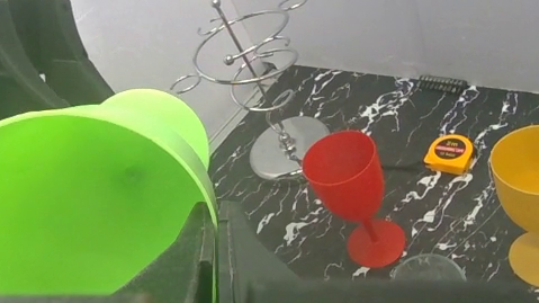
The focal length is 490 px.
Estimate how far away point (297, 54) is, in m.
0.994
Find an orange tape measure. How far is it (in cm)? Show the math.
Position in the image: (452, 150)
Opposite edges: (429, 148), (472, 158)
Size in pixels = sqrt((472 - 429)^2 + (158 - 148)^2) = 44 px
Real size ≈ 5.7 cm
Depth = focal length * real size / size in pixels = 490 * 5.7 / 44 = 63.5 cm
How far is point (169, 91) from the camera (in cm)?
95.2
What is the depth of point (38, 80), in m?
0.257
